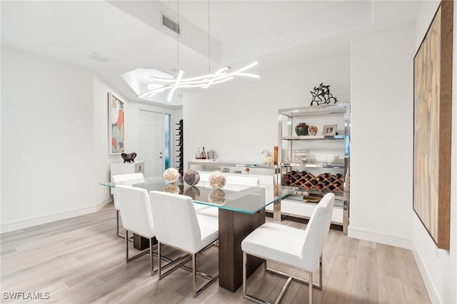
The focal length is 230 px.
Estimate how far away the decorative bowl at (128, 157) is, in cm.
512.5
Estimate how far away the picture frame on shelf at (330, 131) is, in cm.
358.4
